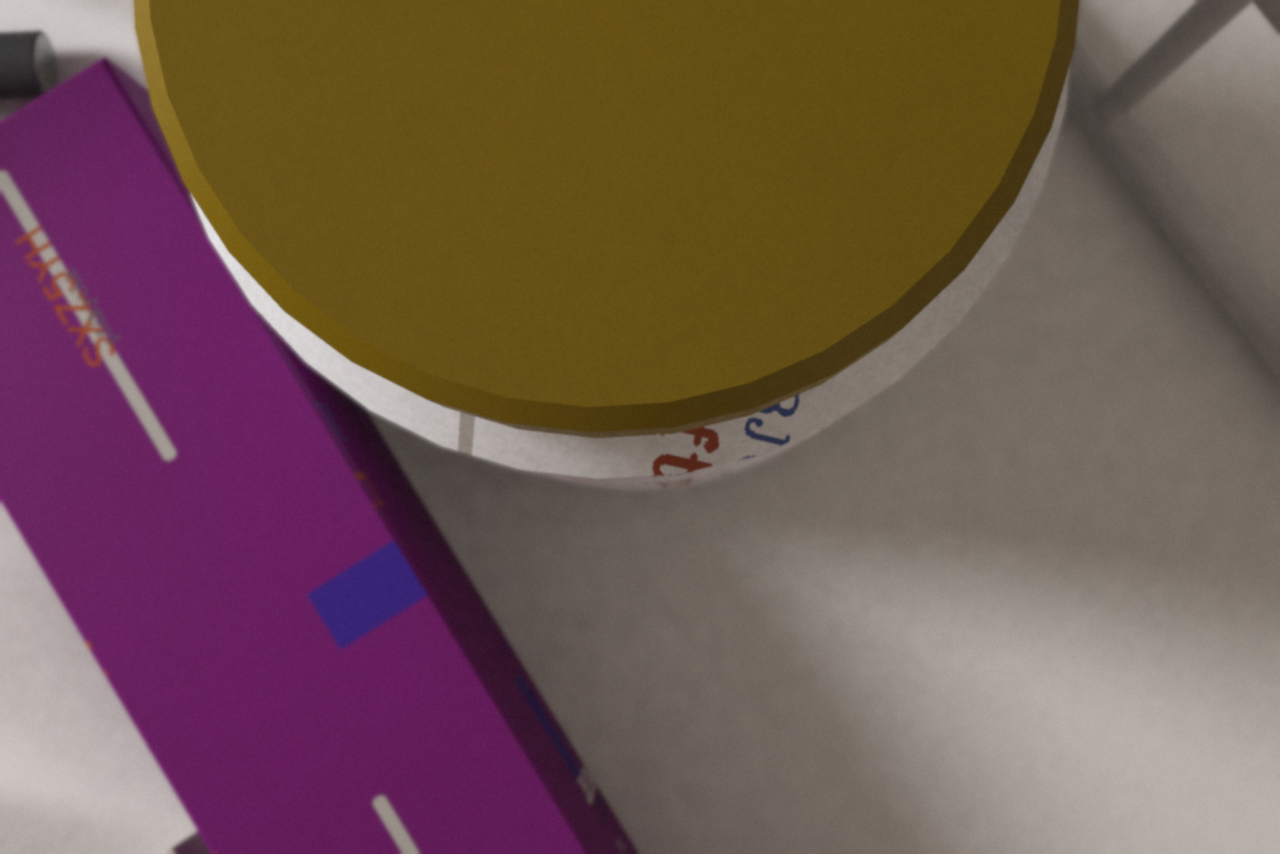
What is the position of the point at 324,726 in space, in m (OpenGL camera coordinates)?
(-0.042, -0.040, -0.218)

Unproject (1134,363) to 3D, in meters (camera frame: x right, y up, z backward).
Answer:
(0.079, 0.010, -0.258)

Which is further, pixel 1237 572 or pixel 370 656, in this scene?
pixel 1237 572

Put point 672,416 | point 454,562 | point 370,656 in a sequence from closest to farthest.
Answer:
point 672,416
point 370,656
point 454,562

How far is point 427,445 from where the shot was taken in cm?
26.1

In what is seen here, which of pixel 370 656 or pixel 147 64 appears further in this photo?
pixel 370 656

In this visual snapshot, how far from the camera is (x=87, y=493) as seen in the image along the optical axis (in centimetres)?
22.1

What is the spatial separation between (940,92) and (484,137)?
3.8 cm

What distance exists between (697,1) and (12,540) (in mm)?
173

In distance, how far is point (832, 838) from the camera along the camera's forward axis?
0.839ft

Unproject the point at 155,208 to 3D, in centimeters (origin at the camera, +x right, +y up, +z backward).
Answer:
(-6.6, 3.0, -22.3)

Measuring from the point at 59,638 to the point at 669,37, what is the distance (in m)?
0.171

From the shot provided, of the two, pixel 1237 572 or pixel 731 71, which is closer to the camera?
pixel 731 71

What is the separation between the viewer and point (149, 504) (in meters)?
0.220

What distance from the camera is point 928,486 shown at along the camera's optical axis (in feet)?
0.847

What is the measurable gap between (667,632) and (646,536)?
16 mm

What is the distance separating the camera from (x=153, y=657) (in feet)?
0.720

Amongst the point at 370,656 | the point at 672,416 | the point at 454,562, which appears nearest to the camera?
the point at 672,416

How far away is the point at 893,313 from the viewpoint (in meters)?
0.135

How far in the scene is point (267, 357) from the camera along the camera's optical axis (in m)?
0.221

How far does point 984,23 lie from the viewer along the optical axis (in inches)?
5.31

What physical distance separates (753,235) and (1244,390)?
151 millimetres

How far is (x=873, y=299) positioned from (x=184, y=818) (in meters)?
0.171
